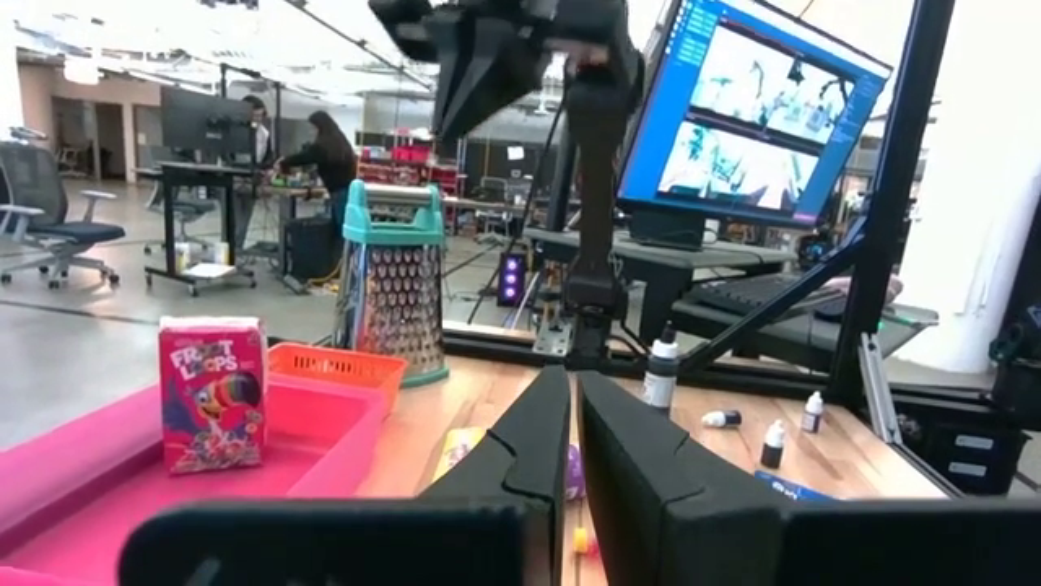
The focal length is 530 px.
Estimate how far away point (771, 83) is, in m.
0.820
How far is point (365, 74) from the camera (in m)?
4.360
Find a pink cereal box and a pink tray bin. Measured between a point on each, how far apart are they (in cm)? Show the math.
Pink cereal box: at (212, 347), depth ≈ 39.6 cm
Pink tray bin: at (88, 485), depth ≈ 36.7 cm
Offset in the image plane ≈ 11.8 cm
Depth offset = 39.6 − 36.7 = 2.9 cm
Distance = √(offset in the image plane² + depth offset²) = √(11.8² + 2.9²) = 12.2 cm
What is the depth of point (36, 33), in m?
4.029
